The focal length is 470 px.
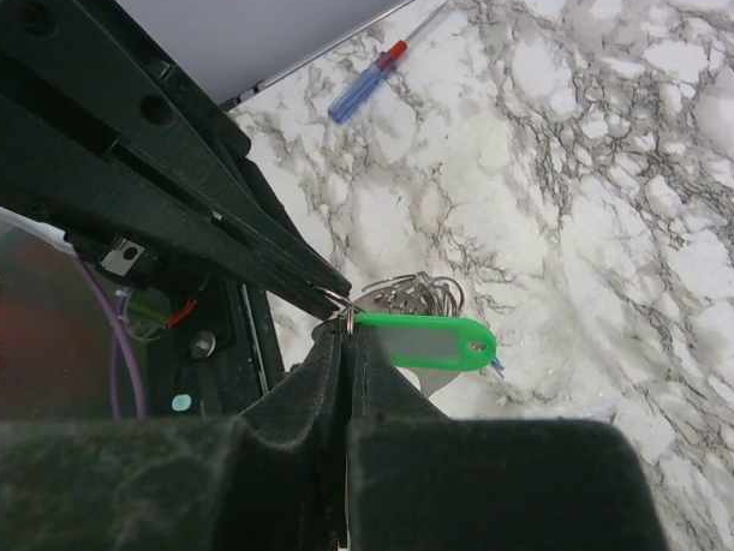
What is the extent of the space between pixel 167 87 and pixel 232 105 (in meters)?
0.540

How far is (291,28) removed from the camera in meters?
0.626

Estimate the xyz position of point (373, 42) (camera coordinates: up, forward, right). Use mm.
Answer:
(290, 582, 7)

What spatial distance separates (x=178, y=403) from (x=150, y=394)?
42mm

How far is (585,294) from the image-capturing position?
0.376 metres

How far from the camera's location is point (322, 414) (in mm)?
79

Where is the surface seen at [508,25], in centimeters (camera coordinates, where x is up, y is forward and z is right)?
(27.6, 51.2, 15.6)

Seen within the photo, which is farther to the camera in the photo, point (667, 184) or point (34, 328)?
point (34, 328)

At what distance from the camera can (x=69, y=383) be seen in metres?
0.549

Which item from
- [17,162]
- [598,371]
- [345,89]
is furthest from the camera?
[345,89]

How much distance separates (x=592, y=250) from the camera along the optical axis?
387 mm

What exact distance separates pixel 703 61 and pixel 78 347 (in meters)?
0.722

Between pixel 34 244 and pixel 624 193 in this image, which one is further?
pixel 34 244

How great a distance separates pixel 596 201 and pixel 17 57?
40.3 centimetres

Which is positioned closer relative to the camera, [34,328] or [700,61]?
[700,61]

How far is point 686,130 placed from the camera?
0.395 metres

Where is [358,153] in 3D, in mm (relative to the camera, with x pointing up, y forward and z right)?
(135, 521, -9)

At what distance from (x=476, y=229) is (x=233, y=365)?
10.76 inches

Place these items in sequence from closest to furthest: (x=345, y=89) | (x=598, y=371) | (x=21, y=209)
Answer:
1. (x=21, y=209)
2. (x=598, y=371)
3. (x=345, y=89)

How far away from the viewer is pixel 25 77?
0.127 meters

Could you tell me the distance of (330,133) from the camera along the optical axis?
0.548m

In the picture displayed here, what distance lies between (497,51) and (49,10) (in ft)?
1.575

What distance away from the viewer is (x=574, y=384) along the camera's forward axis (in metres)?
0.354
